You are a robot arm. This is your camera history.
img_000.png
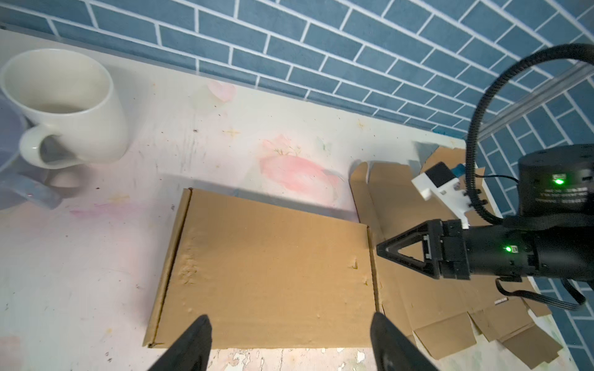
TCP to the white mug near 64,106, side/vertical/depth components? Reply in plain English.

In the end effector's own frame, reaching the white mug near 64,106 takes a move of 0.268 m left, 0.073 m up and 0.217 m forward.

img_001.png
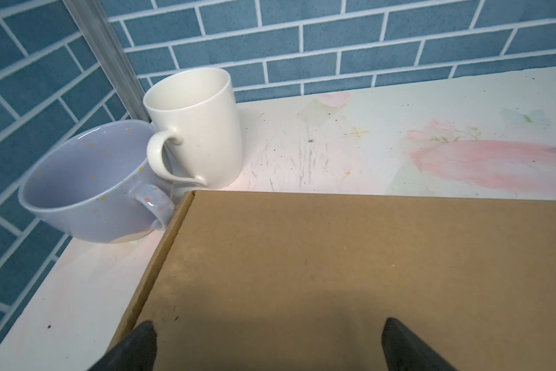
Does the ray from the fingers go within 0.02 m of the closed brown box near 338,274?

no

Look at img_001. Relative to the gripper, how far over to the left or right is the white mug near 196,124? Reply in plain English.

Measured left/right from the fingertips, the white mug near 196,124 sits 0.058 m left.

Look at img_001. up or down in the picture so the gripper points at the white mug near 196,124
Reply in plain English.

To line up on the white mug near 196,124, the camera view shows the gripper should go up.

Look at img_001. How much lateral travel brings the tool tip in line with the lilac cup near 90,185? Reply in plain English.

Measured sideways from the fingers, the position of the lilac cup near 90,185 is 0.189 m left.

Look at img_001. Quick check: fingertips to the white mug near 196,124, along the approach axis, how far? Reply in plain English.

Looking down the gripper's axis, the fingertips are behind the white mug near 196,124 by 0.142 m.

